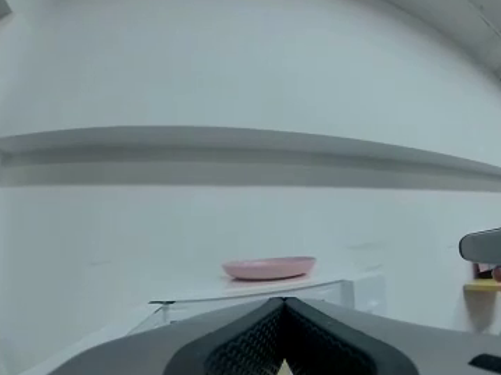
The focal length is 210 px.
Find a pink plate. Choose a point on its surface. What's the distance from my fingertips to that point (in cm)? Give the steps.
Where the fingertips would meet: pixel (297, 288), depth ≈ 11.0 cm
Pink plate: pixel (270, 269), depth ≈ 42.3 cm
Ahead = object depth - fingertip depth = 42.3 - 11.0 = 31.3 cm
Right of the fingertips ≈ -3.4 cm
Down from the fingertips ≈ 10.9 cm
Total distance = √(ahead² + right² + down²) = √(31.3² + (-3.4)² + 10.9²) = 33.3 cm
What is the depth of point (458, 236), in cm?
107.5
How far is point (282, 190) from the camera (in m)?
0.843
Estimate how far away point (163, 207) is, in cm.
70.5
